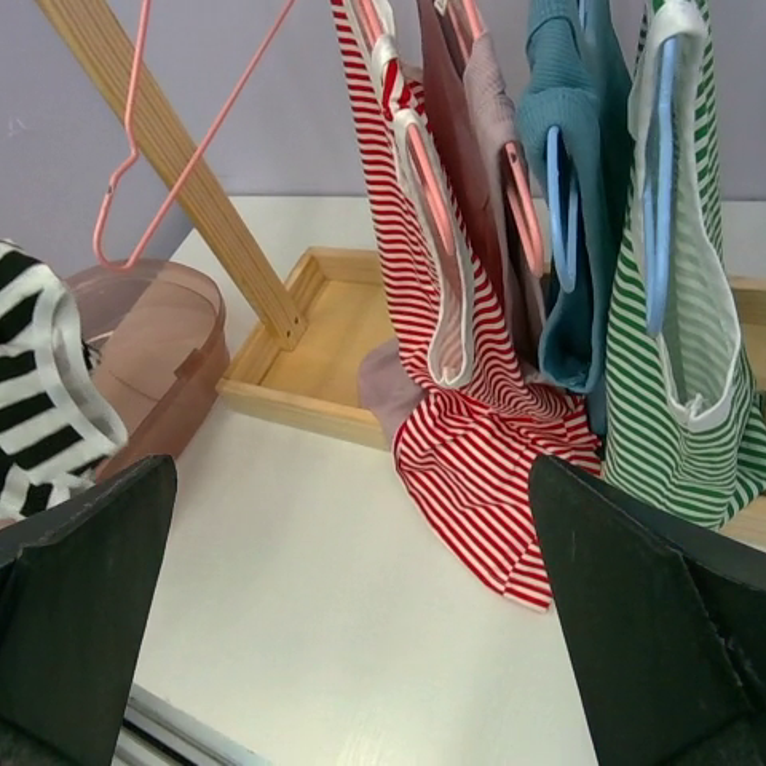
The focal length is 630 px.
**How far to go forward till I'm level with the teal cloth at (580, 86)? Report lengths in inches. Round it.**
The teal cloth at (580, 86) is 6 inches ahead.

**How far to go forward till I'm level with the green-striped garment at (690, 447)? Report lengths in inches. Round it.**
The green-striped garment at (690, 447) is 3 inches ahead.

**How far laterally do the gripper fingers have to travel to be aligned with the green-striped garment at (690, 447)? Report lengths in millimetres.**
Just about 160 millimetres right.

